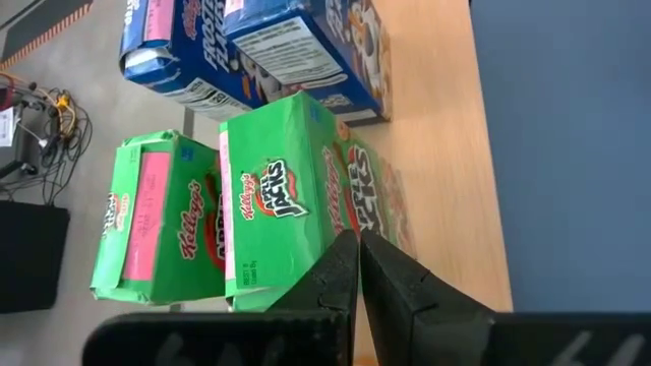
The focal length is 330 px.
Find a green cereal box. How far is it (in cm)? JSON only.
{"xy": [159, 264], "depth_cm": 13.4}
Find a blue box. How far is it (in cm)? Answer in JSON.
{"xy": [315, 41], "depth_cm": 14.4}
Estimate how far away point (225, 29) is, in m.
0.145
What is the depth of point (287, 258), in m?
0.103
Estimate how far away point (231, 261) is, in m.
0.111
